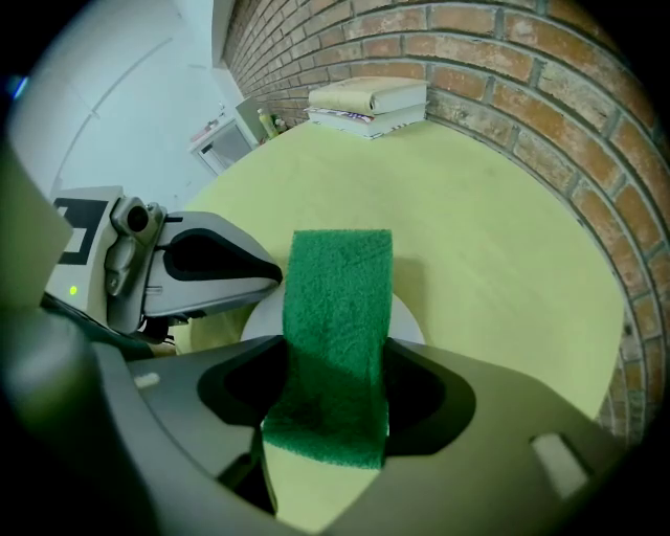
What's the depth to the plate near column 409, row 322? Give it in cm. 10.2cm
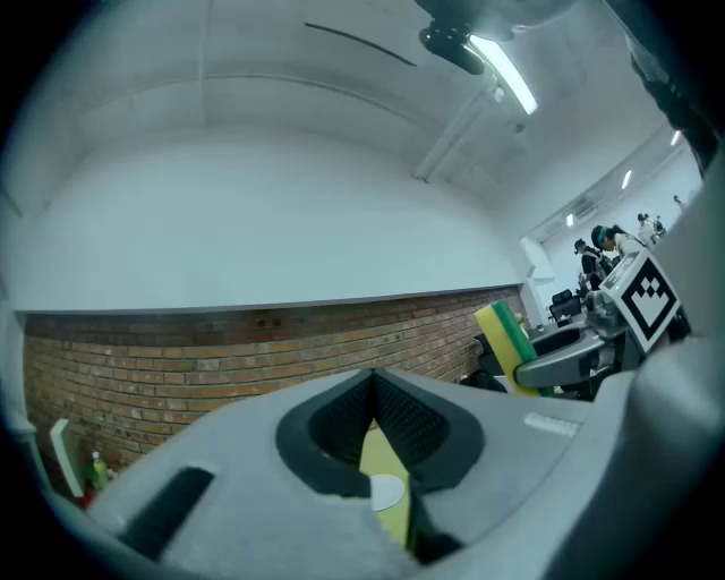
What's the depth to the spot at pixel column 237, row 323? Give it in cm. 66.4cm
